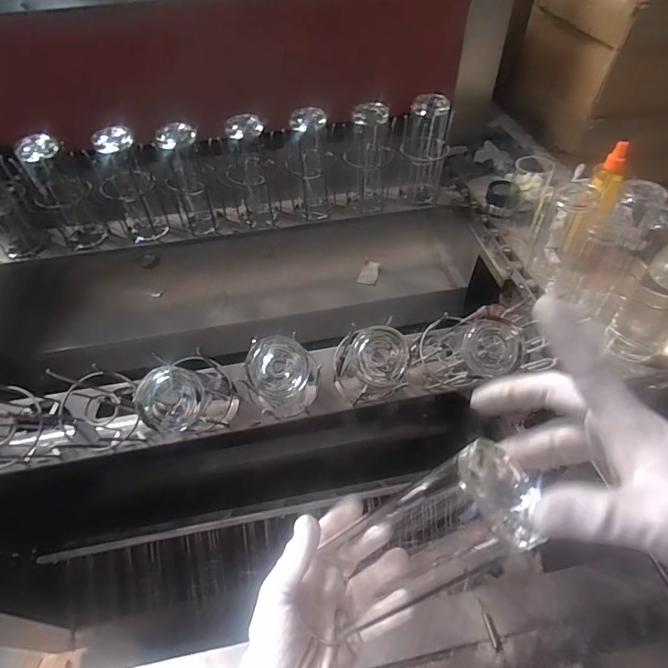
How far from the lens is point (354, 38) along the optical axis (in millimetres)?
1071

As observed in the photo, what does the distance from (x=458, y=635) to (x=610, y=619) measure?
0.215 meters

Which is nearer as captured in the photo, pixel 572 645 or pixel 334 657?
pixel 334 657

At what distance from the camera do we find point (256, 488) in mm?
1107

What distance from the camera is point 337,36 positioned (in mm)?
1065

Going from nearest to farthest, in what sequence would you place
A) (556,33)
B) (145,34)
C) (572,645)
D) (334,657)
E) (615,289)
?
1. (334,657)
2. (572,645)
3. (615,289)
4. (145,34)
5. (556,33)

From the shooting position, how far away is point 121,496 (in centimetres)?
99.6

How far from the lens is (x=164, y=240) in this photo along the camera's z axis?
0.832m

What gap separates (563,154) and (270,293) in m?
0.813

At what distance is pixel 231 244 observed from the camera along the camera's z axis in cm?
110.0

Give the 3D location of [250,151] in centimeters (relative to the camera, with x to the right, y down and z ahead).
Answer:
(-15.6, -34.0, 78.1)

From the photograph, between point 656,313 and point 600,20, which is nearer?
point 656,313

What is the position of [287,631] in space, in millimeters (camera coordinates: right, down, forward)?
(-33, 213, 299)

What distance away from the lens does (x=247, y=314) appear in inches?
36.56

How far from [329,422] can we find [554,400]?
93.3 cm

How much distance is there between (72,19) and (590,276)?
3.639ft

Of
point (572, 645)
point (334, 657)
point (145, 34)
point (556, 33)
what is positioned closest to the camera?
point (334, 657)

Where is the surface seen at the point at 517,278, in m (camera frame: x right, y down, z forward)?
(0.341, -0.102, 0.778)

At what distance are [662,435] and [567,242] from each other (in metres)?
0.671

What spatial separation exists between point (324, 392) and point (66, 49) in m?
0.905

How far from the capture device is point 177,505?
3.443 feet

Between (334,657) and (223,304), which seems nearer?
(334,657)

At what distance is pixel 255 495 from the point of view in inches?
43.51
